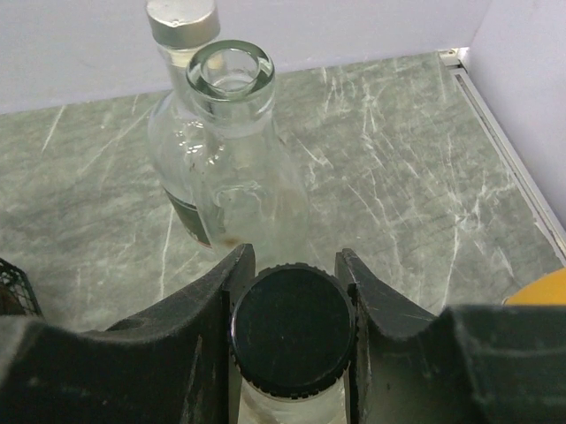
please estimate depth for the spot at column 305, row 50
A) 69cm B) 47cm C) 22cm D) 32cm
B
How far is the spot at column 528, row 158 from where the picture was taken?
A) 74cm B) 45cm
B
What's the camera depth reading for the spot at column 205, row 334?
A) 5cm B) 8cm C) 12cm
B
